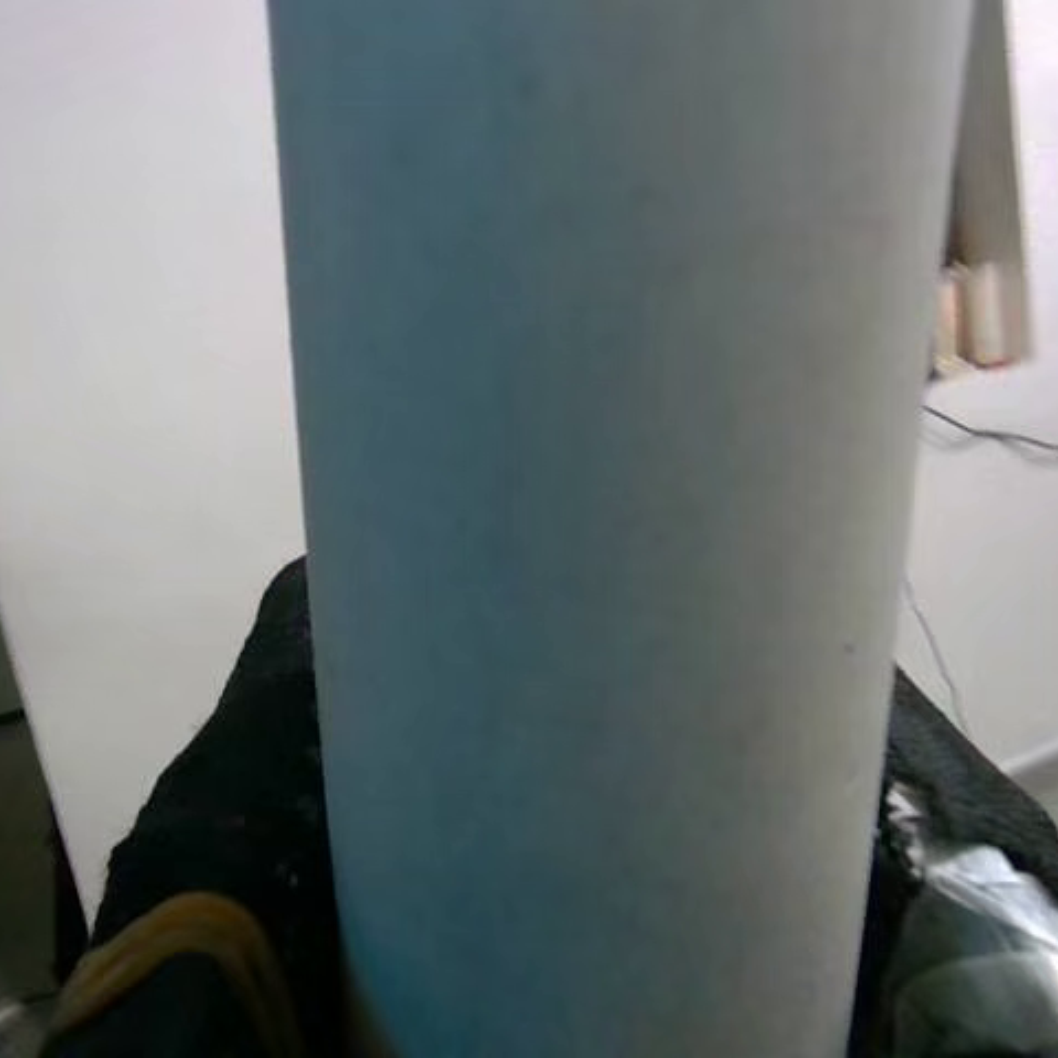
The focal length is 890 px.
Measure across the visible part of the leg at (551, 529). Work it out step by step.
Physical size ≈ 4.0 cm
Opposite edges: (307, 529), (907, 529)
Size in pixels = 907 - 307 = 600 px
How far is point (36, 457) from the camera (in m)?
0.802
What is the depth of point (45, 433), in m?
0.802
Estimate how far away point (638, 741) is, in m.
0.053
